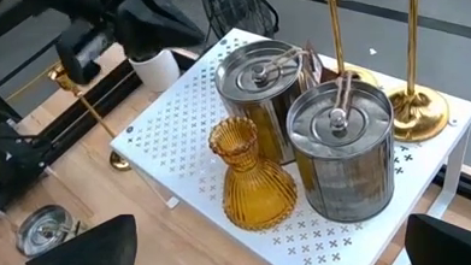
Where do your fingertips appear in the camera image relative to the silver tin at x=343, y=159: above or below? The fingertips appear below the silver tin at x=343, y=159 in the camera image.
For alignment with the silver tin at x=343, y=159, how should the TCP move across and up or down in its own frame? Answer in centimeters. It's 5.7 cm right and 3.4 cm down in the gripper's frame.
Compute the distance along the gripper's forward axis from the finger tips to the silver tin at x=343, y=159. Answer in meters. 0.148 m.
